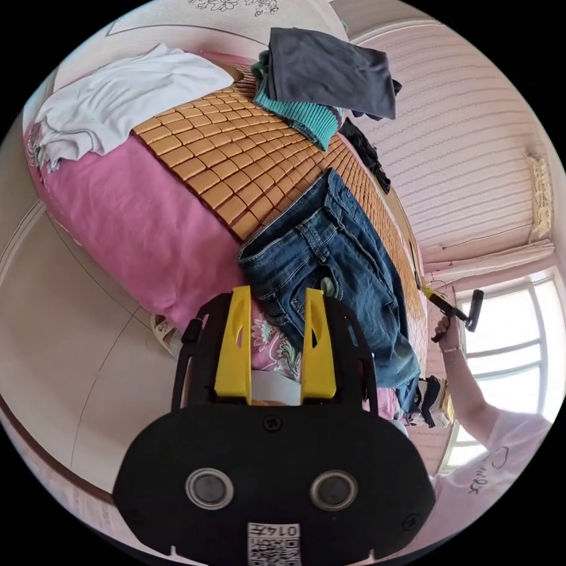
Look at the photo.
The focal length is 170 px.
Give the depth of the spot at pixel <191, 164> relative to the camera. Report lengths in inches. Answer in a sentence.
I'd say 7.2 inches.
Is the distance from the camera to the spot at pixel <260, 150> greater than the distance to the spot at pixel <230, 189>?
Yes.
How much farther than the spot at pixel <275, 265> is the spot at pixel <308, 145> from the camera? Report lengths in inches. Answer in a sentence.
That's about 8.6 inches.
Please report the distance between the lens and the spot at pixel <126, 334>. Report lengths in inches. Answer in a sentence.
That's 19.3 inches.
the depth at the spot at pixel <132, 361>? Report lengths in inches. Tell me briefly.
19.1 inches from the camera.
